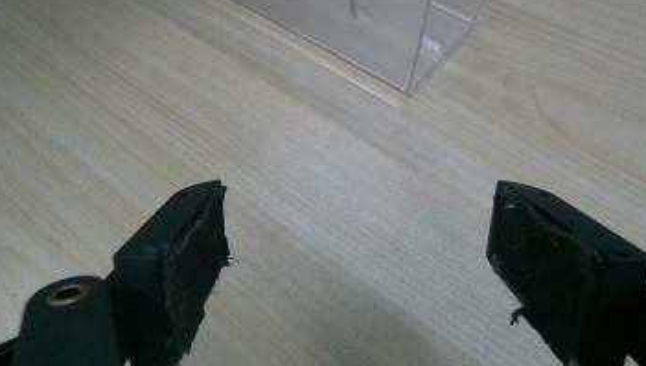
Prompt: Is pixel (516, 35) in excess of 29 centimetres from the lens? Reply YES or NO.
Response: NO

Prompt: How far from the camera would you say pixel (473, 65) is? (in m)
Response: around 0.199 metres

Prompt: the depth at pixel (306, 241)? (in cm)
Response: around 15.4 centimetres

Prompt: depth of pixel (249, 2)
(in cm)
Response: around 21.6 centimetres

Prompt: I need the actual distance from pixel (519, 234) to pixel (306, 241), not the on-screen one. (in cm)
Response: around 8.5 centimetres

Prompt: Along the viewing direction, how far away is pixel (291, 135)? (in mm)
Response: around 179 millimetres

